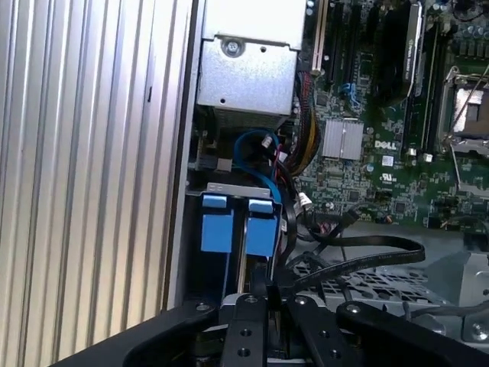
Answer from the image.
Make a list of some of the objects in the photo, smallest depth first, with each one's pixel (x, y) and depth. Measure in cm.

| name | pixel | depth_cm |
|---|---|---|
| black flat cable | [412, 252] | 18.9 |
| black flat cable | [442, 310] | 24.4 |
| black flat cable | [291, 220] | 24.4 |
| multicolored wire bundle | [309, 136] | 27.0 |
| blue cable | [239, 162] | 27.2 |
| blue cable | [346, 88] | 33.1 |
| silver heatsink | [343, 138] | 34.0 |
| CPU socket | [470, 129] | 35.1 |
| green motherboard | [415, 191] | 35.6 |

